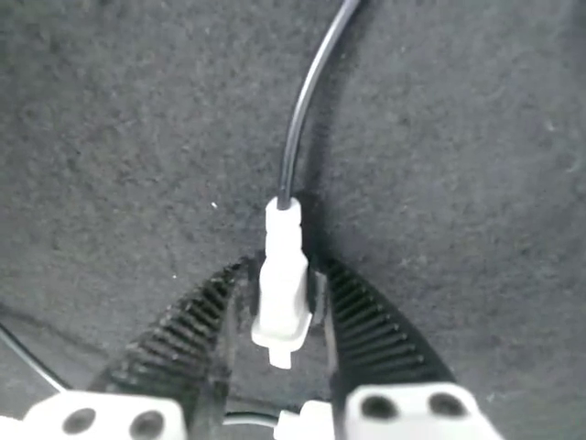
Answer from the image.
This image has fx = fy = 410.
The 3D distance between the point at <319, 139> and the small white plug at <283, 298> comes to 0.043 m.
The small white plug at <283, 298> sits 0.111 m from the camera.
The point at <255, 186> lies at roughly 0.108 m from the camera.
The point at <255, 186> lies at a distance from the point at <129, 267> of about 0.051 m.
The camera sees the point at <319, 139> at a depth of 0.099 m.
